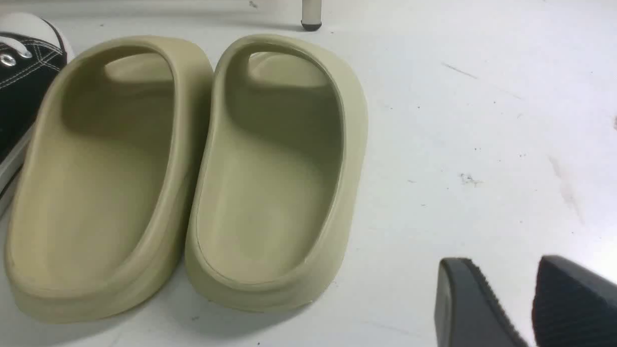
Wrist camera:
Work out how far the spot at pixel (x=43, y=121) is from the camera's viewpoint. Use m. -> approximately 0.287 m
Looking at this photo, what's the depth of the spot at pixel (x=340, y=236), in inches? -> approximately 10.3 in
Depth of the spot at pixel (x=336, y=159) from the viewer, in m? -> approximately 0.291 m
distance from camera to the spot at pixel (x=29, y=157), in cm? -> approximately 27.4 cm
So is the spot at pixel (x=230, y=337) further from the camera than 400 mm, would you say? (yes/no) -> no
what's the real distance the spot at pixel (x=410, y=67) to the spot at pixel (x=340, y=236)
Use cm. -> approximately 23.5 cm
